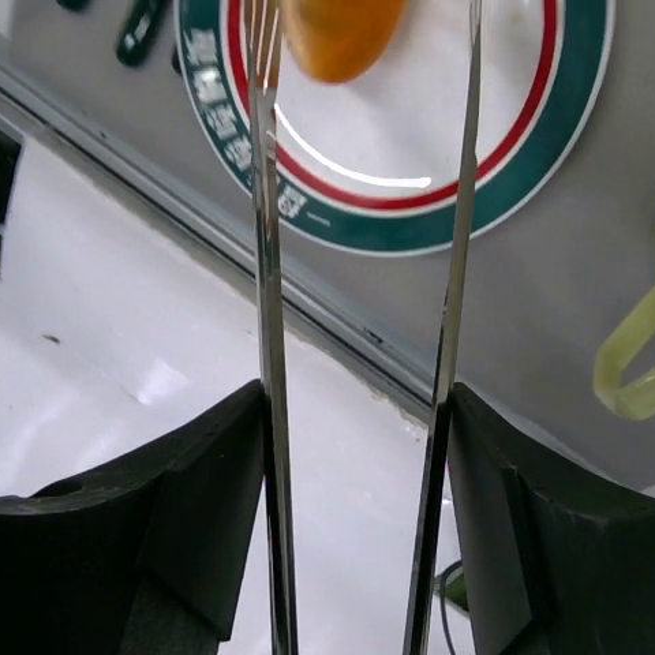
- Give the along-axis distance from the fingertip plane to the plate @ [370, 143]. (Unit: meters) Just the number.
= 0.165
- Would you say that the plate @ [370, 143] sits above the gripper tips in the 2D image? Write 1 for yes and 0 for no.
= 1
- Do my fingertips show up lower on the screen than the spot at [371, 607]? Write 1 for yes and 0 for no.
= 0
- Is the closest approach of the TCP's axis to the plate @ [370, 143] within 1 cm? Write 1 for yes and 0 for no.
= 0
